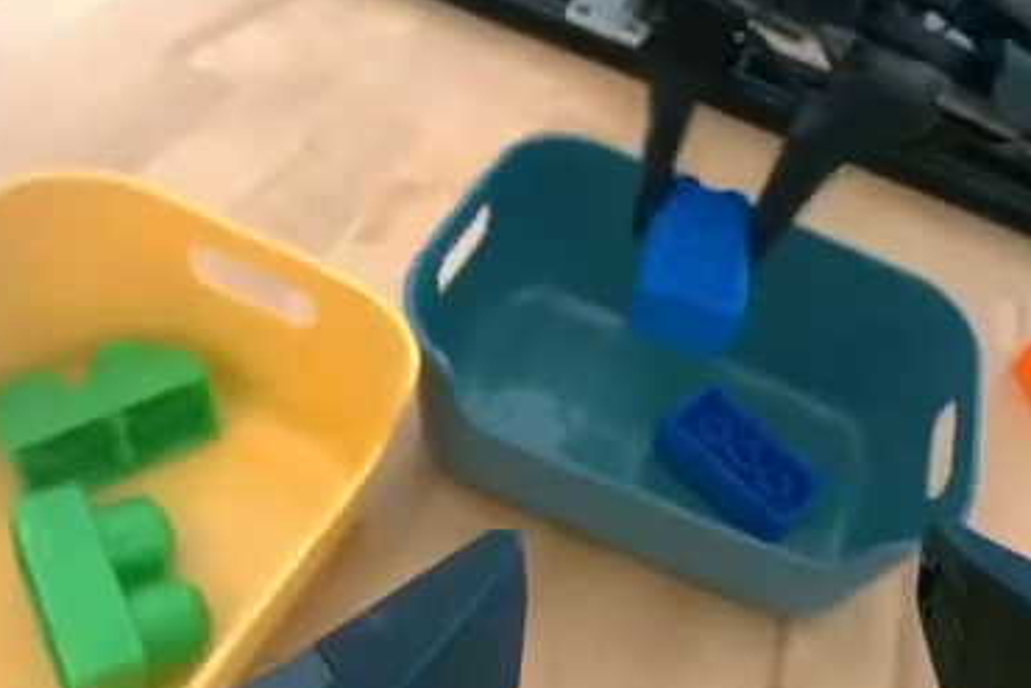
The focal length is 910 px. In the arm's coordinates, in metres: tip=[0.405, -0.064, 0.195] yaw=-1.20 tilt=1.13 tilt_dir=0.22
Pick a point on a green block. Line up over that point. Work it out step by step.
Green block: pixel (121, 614)
Spot straight below the gripper: below the image
Offset right in the image ≈ -0.112 m
Offset up in the image ≈ 0.070 m
Image right, in the arm's axes = (cos(yaw), sin(yaw)) = (cos(-1.20), sin(-1.20)) = (0.362, -0.932)
Image up, in the arm's axes = (-sin(yaw), cos(yaw)) = (0.932, 0.362)
Move = offset right × image right + offset up × image up = -0.112 × (0.362, -0.932) + 0.070 × (0.932, 0.362) = (0.025, 0.130) m
New position = tip + move = (0.405, -0.064) + (0.025, 0.130) = (0.430, 0.066) m
Distance to move = √(0.025² + 0.130²) = 0.132 m
Lined up already (within 0.02 m)? 0.132 ≥ 0.02, so no
